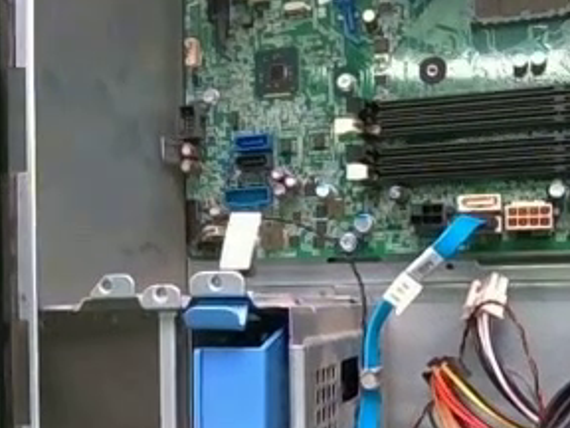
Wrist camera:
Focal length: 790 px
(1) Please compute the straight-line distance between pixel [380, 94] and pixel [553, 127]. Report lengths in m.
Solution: They're about 0.076 meters apart.
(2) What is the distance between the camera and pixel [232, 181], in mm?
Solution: Depth: 379 millimeters.
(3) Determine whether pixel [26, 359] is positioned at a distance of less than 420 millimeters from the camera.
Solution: Yes
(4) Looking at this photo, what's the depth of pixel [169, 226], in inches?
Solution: The camera is 14.8 inches from pixel [169, 226].
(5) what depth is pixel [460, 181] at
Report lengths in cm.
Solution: The depth is 34.6 centimeters.
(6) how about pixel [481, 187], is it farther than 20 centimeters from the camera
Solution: Yes
